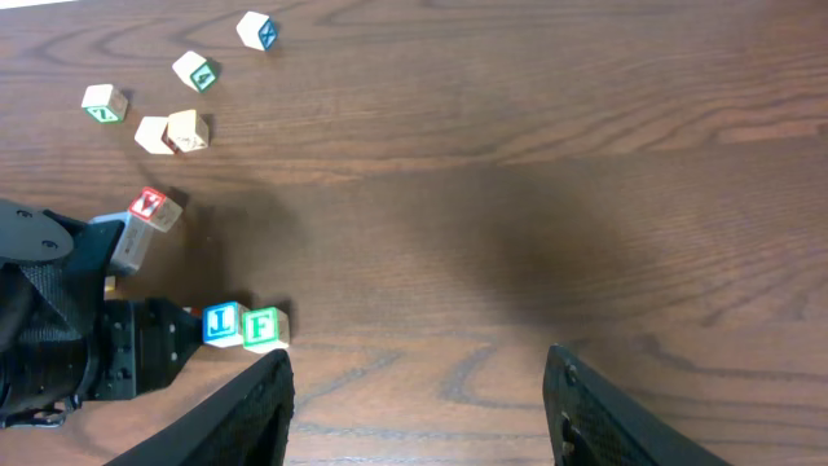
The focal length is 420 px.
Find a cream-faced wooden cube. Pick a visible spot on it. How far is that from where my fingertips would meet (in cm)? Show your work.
Where the fingertips would meet: pixel (409, 385), depth ≈ 9.5 cm
Cream-faced wooden cube: pixel (105, 104), depth ≈ 47.0 cm
Ahead = object depth − fingertip depth = 47.0 − 9.5 = 37.5 cm
Right of the fingertips ≈ -34.4 cm
Down from the fingertips ≈ -17.8 cm
Total distance = √(ahead² + right² + down²) = √(37.5² + (-34.4)² + (-17.8)²) = 53.9 cm
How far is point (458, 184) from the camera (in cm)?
42.5
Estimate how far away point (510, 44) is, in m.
0.494
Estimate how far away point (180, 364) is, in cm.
32.1
